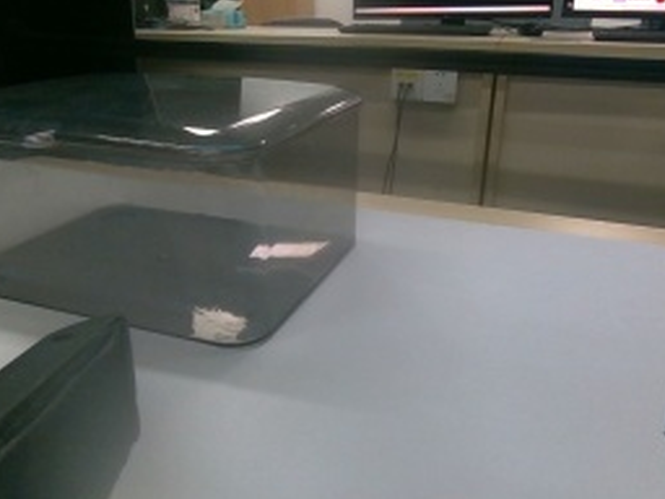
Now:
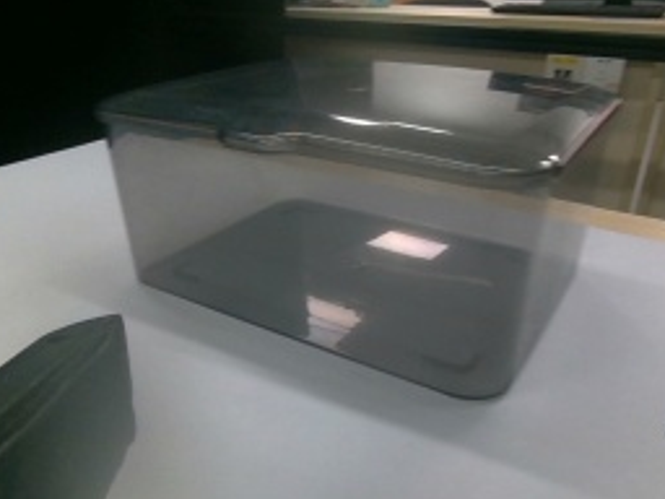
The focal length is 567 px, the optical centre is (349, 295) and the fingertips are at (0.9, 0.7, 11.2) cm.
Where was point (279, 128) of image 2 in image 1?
[41, 128]
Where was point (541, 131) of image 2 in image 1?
[268, 121]
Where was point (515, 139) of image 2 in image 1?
[240, 126]
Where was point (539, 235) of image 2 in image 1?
[267, 209]
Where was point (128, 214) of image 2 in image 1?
out of view
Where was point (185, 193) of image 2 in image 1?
out of view
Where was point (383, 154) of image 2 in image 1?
[124, 144]
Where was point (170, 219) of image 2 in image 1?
out of view
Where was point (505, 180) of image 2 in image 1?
[222, 160]
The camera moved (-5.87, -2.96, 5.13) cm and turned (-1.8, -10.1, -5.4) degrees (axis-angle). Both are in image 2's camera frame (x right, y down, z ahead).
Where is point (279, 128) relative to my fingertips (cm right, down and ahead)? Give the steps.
Same point in image 1: (41, 128)
Lens distortion: small
Without the rotation = (41, 128) rotated by (1.8, 10.1, 5.4) degrees = (174, 99)
Disparity in x = 174 - 279 = -105 px
Pixels from centre = 174 - 349 = -175 px
Depth = (focal length * move right - pixels from centre * move ahead) / disparity = (567 * (-5.87) - (-175) * 5.13) / (-105) = (-3328.29 - (-897.75)) / (-105) = -2430.54 / (-105) = 23.1 cm
Right of the camera = (x - centre x) * depth / focal length = (279 - 349) * 23.1 / 567 = -2.9 cm
Down from the camera = (y - centre y) * depth / focal length = (128 - 295) * 23.1 / 567 = -6.8 cm
From the fingertips = (right, down, depth) - fingertips = (-2.9, -6.8, 23.1) - (0.9, 0.7, 11.2) = (-3.8, -7.5, 11.9) cm
Would closing now pinch that exact spot? no
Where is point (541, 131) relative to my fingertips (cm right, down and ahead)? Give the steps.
Same point in image 1: (268, 121)
Lens distortion: small
Without the rotation = (268, 121) rotated by (1.8, 10.1, 5.4) degrees = (386, 100)
Disparity in x = 386 - 541 = -155 px
Pixels from centre = 386 - 349 = 37 px
Depth = (focal length * move right - pixels from centre * move ahead) / disparity = (567 * (-5.87) - 37 * 5.13) / (-155) = (-3328.29 - 189.81) / (-155) = -3518.1 / (-155) = 22.7 cm
Right of the camera = (x - centre x) * depth / focal length = (541 - 349) * 22.7 / 567 = 7.7 cm
Down from the camera = (y - centre y) * depth / focal length = (131 - 295) * 22.7 / 567 = -6.6 cm
From the fingertips = (right, down, depth) - fingertips = (7.7, -6.6, 22.7) - (0.9, 0.7, 11.2) = (6.8, -7.3, 11.5) cm
Would closing now pinch that exact spot? no
